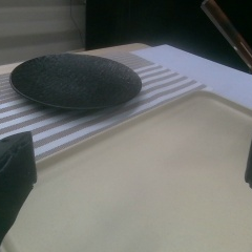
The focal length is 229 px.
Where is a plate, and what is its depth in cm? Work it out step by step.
Location: (75, 80)
Opposite edges: (10, 82), (141, 82)
Size in the image = 141 - 10 = 131 px
True size: about 20.4 cm
Depth = focal length * true size / size in the image = 229 * 20.4 / 131 = 35.7 cm
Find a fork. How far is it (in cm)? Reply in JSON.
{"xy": [241, 47], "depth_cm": 24.1}
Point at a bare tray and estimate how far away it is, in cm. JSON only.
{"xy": [146, 178], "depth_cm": 23.8}
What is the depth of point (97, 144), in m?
0.268
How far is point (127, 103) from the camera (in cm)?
36.4
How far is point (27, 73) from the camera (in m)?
0.374
